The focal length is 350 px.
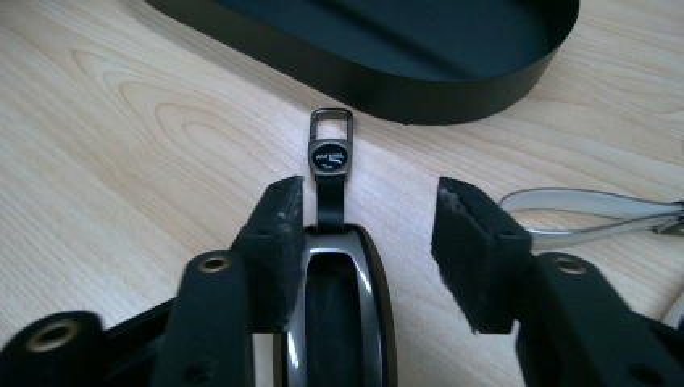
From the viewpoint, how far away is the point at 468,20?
21.2cm

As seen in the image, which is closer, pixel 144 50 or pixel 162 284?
pixel 162 284

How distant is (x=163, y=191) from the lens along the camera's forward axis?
6.30 inches

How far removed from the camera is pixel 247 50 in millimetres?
197

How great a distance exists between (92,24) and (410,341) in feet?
0.84

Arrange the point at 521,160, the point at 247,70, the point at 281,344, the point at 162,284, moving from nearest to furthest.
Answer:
1. the point at 281,344
2. the point at 162,284
3. the point at 521,160
4. the point at 247,70

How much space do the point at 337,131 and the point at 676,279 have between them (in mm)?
155

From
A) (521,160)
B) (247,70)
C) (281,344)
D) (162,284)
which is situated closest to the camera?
(281,344)

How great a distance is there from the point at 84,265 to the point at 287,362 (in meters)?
0.10

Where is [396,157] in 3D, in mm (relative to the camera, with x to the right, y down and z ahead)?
(26, -17, 168)

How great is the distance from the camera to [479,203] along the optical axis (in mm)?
85

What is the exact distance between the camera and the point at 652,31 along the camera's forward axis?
0.21 metres

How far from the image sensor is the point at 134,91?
19.0cm

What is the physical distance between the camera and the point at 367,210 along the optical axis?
0.15 metres

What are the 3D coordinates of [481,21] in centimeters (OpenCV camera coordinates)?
(8.5, -10.4, 21.2)

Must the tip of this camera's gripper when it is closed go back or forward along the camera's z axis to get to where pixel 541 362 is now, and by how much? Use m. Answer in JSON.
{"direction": "back", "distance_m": 0.051}

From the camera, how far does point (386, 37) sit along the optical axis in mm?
206

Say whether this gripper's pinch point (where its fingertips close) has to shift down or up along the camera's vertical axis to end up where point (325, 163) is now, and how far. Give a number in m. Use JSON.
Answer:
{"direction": "up", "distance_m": 0.020}

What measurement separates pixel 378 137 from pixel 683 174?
0.469ft

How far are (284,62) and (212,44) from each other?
0.181ft

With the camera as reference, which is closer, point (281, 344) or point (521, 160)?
point (281, 344)

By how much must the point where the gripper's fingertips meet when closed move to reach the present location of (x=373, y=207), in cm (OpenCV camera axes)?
(0.5, 0.0, 4.3)

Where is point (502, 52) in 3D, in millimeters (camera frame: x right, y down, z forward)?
(92, -80, 199)

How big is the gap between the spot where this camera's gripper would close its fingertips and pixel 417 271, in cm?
4.4

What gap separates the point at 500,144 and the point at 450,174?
1.26 inches

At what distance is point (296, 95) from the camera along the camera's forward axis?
0.19m
